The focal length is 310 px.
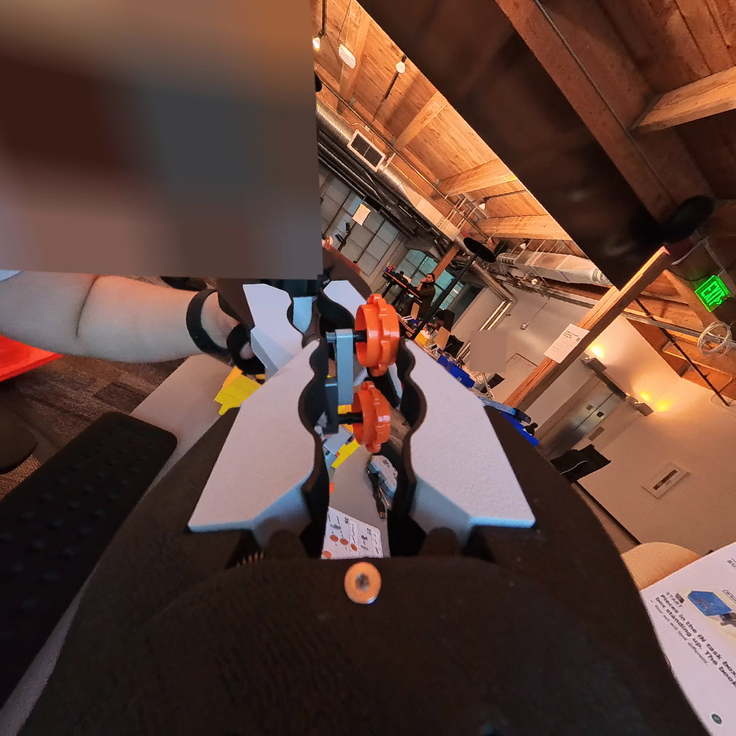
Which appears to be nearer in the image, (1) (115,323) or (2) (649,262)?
(1) (115,323)

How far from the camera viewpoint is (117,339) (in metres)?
0.321

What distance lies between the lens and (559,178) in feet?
8.504

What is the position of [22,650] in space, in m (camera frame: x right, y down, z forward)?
(-0.249, 0.203, 0.222)

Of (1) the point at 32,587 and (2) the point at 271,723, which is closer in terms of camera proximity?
(2) the point at 271,723

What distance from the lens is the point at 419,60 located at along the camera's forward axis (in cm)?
216.3

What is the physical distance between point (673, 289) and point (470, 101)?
3699mm

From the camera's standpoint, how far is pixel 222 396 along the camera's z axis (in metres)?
0.557

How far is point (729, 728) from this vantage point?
28.8 centimetres

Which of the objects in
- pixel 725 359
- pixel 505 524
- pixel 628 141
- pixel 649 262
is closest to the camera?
pixel 505 524

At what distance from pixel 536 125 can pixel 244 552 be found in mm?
3327

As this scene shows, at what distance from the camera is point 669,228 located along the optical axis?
106.92 inches

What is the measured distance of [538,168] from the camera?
2536 millimetres

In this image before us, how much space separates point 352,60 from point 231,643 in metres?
5.627

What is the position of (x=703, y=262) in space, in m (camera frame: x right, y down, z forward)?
(3.339, -1.055, 3.073)

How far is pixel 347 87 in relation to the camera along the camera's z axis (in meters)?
4.947

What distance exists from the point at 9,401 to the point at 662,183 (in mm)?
4531
